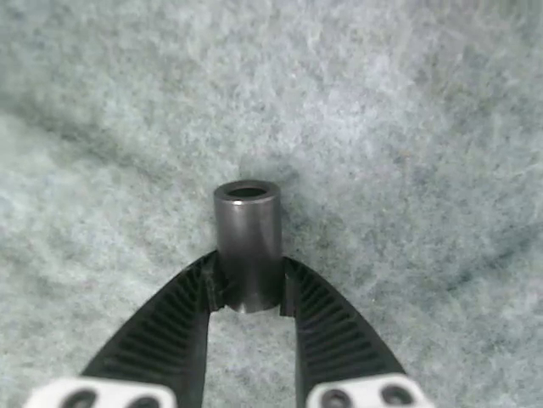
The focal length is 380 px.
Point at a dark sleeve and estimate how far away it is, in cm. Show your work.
Position in the image: (248, 243)
Opposite edges: (246, 180), (253, 312)
Span in pixels = √((253 - 246)² + (312 - 180)²) = 132 px
True span ≈ 3.8 cm
Distance = focal length · true span / span in pixels = 380 · 3.8 / 132 = 10.9 cm
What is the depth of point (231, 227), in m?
0.102
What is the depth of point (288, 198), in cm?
11.8
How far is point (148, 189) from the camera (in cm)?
11.3
